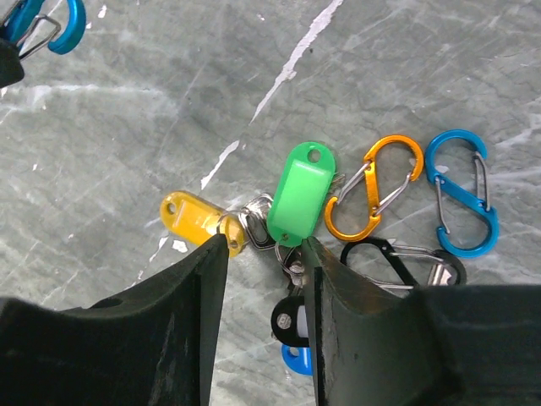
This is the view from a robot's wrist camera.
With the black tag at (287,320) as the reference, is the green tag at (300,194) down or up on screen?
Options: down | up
up
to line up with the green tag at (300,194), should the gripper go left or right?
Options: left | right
right
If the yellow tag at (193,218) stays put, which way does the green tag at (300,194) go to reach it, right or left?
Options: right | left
left
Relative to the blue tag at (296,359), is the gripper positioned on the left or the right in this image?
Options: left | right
left
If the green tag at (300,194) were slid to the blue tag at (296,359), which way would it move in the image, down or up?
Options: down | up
down
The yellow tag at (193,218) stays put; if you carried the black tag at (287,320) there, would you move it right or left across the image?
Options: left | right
left
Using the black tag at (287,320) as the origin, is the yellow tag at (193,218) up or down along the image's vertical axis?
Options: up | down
up
